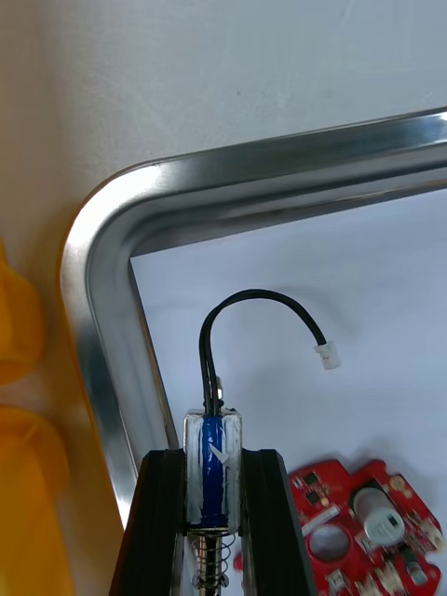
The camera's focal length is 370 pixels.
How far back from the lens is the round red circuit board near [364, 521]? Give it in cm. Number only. 15.0
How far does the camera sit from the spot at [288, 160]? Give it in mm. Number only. 117
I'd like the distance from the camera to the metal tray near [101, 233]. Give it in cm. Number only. 12.0
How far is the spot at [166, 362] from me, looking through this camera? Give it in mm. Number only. 154
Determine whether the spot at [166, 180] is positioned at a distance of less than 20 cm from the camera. Yep
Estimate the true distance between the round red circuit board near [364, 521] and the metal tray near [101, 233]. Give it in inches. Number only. 6.1
